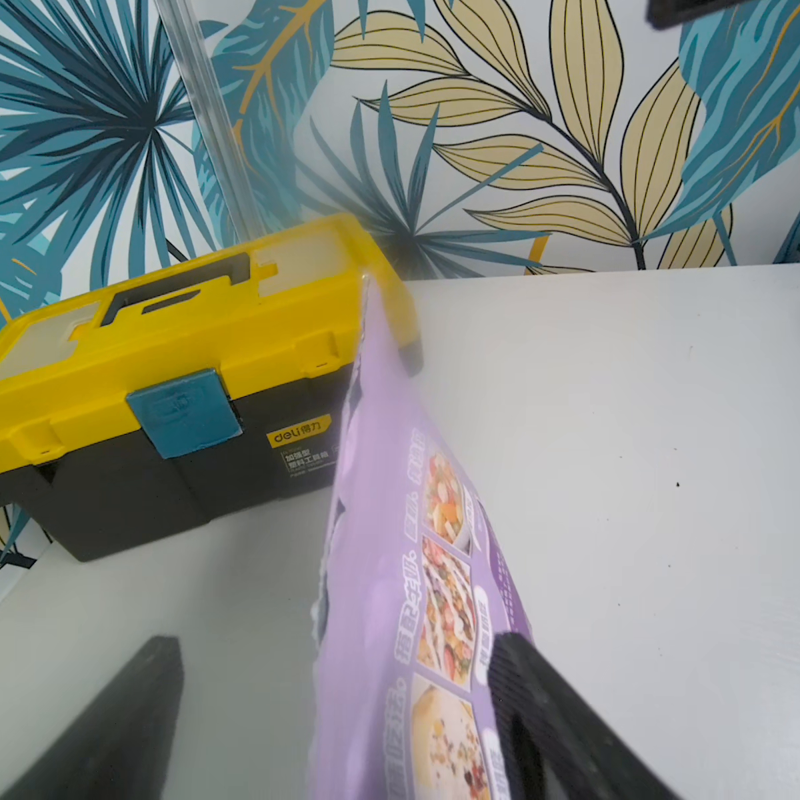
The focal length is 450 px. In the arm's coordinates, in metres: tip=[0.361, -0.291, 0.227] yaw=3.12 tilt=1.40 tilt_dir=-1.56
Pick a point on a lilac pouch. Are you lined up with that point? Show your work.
Lilac pouch: pixel (434, 571)
Spot straight below the gripper: (353, 689)
Offset right in the picture: about 0.024 m
Offset up in the picture: about 0.045 m
Picture right, in the arm's axes = (cos(yaw), sin(yaw)) = (cos(3.12), sin(3.12)) = (-1.000, 0.022)
Picture up, in the arm's axes = (-sin(yaw), cos(yaw)) = (-0.022, -1.000)
Move = offset right * picture right + offset up * picture up = 0.024 * (-1.000, 0.022) + 0.045 * (-0.022, -1.000) = (-0.025, -0.044) m
Goal = tip + move = (0.361, -0.291) + (-0.025, -0.044) = (0.336, -0.335) m
Length of the move = sqrt((-0.025)^2 + (-0.044)^2) = 0.051 m
Lined up (within 0.02 m)? 0.051 >= 0.02, so no
